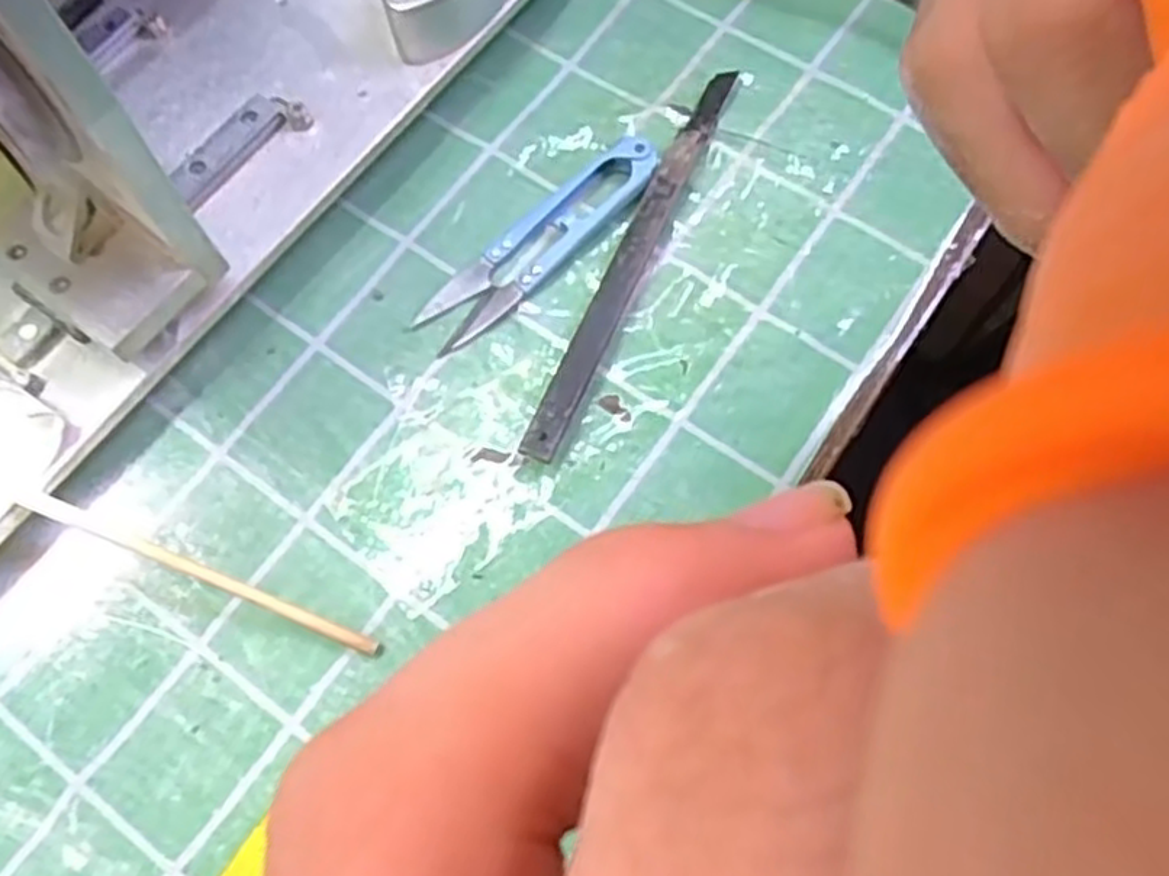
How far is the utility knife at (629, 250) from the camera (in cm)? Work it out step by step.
Edge pixels: (725, 72), (536, 459)
True span across the view: about 14.7 cm
Span in the image = sqrt((725 - 536)^2 + (459 - 72)^2) = 431 px
Focal length: about 930 px
Depth = focal length * true span / span in the image = 930 * 14.7 / 431 = 31.7 cm
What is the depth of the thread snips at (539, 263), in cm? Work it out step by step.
Edge pixels: (416, 328), (640, 136)
True span across the view: about 10.2 cm
Span in the image = sqrt((640 - 416)^2 + (328 - 136)^2) = 295 px
Depth = focal length * true span / span in the image = 930 * 10.2 / 295 = 32.2 cm
